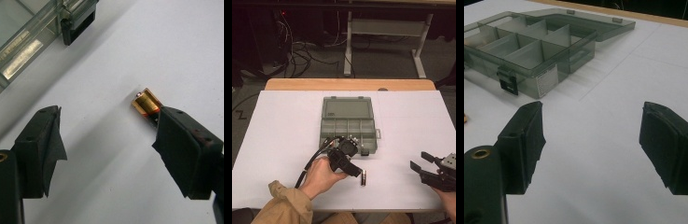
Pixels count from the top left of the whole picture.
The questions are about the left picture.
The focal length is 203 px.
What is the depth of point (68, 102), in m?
0.130
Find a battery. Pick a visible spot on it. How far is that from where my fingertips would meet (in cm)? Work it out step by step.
Where the fingertips would meet: pixel (107, 123), depth ≈ 11.2 cm
Battery: pixel (145, 103), depth ≈ 12.6 cm
Forward = object depth − fingertip depth = 12.6 − 11.2 = 1.4 cm
Right of the fingertips ≈ 2.5 cm
Down from the fingertips ≈ -1.2 cm
Total distance = √(forward² + right² + down²) = √(1.4² + 2.5² + (-1.2)²) = 3.1 cm
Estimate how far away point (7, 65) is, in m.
0.106
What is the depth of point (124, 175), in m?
0.129
